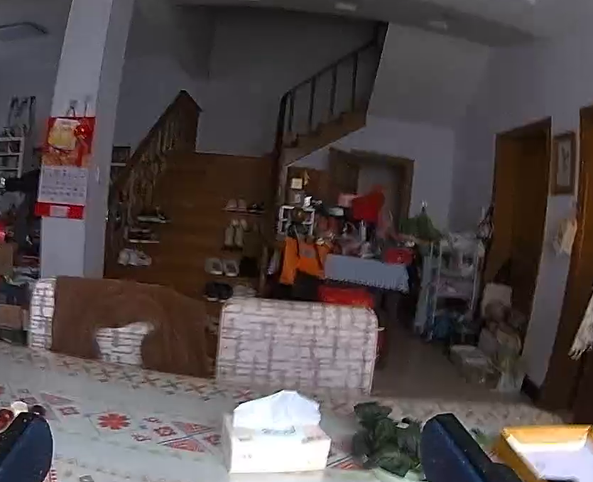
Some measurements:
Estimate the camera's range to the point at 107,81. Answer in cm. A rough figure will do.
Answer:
Its depth is about 260 centimeters.
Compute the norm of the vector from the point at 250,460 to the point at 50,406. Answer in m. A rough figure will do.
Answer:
Around 0.36 meters.
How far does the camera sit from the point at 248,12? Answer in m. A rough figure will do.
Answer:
The camera is 5.16 meters from the point at 248,12.
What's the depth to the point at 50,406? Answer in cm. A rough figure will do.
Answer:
Approximately 60 centimeters.
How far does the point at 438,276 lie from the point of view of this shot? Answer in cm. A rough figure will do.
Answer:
The camera is 418 centimeters from the point at 438,276.
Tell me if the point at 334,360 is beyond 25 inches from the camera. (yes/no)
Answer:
Yes.
